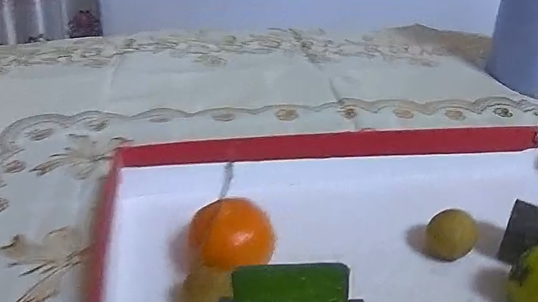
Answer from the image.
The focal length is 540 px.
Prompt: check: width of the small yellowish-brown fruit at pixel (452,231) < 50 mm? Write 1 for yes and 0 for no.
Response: 1

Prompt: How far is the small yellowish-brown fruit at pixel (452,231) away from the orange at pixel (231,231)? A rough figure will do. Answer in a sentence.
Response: The estimated distance from the orange at pixel (231,231) to the small yellowish-brown fruit at pixel (452,231) is 119 mm.

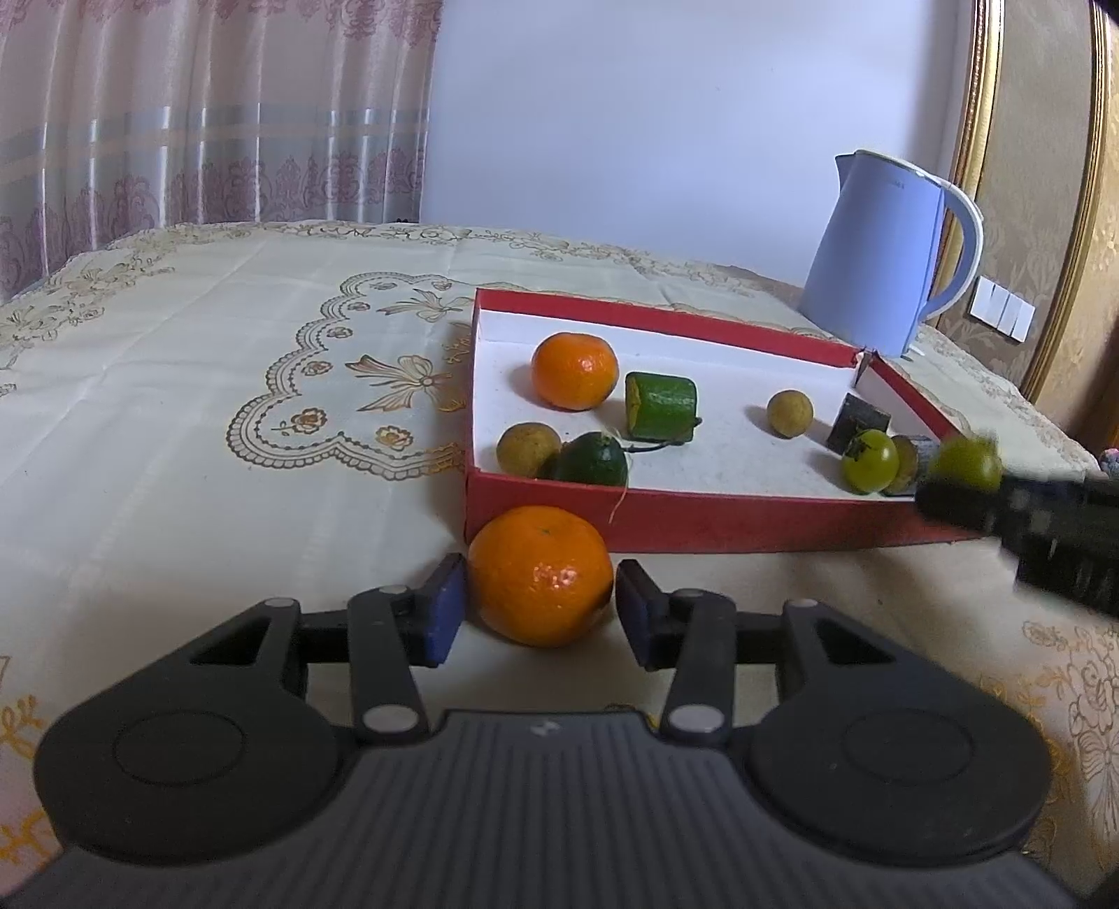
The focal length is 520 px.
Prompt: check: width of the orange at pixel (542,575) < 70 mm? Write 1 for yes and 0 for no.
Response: 1

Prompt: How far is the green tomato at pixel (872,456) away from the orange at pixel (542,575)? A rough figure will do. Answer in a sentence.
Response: The estimated distance from the orange at pixel (542,575) to the green tomato at pixel (872,456) is 206 mm.

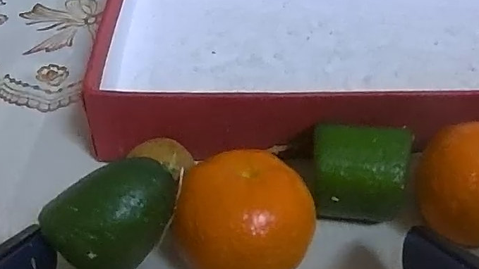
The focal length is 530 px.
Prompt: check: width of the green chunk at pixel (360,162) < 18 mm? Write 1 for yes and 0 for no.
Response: 0

